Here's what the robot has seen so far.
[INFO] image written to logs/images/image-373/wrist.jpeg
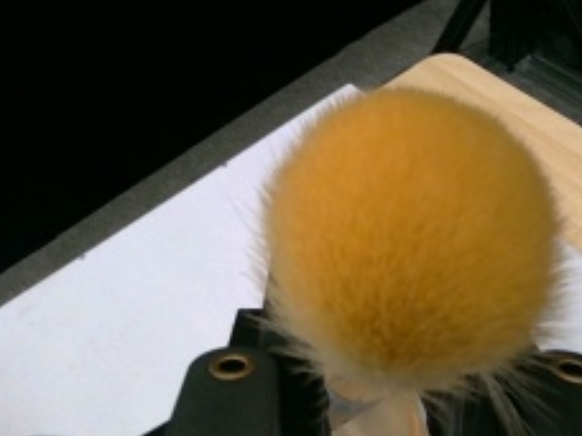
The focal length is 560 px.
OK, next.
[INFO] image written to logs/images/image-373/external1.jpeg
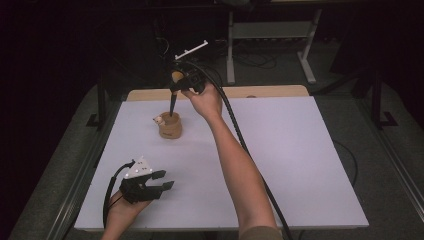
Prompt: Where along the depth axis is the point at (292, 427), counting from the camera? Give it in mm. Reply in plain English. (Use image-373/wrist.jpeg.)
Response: Maybe 79 millimetres.

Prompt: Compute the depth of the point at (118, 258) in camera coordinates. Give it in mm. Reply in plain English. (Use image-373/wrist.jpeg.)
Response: Close to 409 millimetres.

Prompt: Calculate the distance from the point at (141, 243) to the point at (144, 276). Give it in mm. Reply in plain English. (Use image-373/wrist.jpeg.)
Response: Around 31 millimetres.

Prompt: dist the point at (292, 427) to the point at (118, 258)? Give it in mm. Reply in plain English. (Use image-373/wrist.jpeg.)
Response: I get 354 millimetres.

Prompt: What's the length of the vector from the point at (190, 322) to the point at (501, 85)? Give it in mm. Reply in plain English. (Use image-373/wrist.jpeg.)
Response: Just about 315 millimetres.

